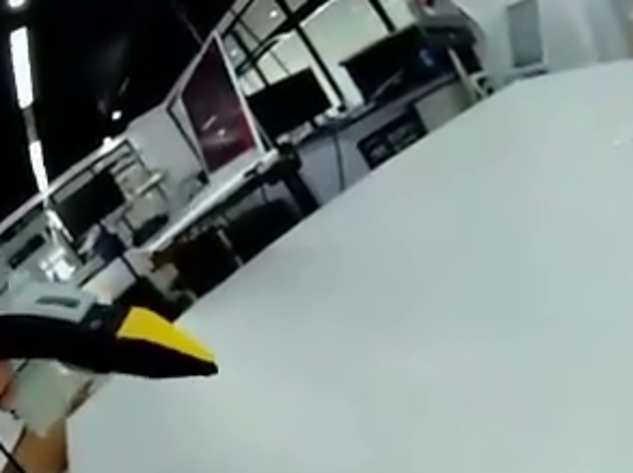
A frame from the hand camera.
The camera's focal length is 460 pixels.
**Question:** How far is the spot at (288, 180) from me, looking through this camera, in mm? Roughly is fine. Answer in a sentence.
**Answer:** The camera sees the spot at (288, 180) at a depth of 906 millimeters.

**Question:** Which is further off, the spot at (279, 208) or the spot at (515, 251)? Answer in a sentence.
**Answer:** Between the spot at (279, 208) and the spot at (515, 251), the object deeper in the scene is the spot at (279, 208).

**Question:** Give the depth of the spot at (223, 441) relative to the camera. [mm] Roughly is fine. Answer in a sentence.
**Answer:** The range from the camera to the spot at (223, 441) is 278 millimeters.

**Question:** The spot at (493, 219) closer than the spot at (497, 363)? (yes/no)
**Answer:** no

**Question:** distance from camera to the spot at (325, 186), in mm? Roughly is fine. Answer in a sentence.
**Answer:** The spot at (325, 186) has a depth from the camera of 2100 millimeters.

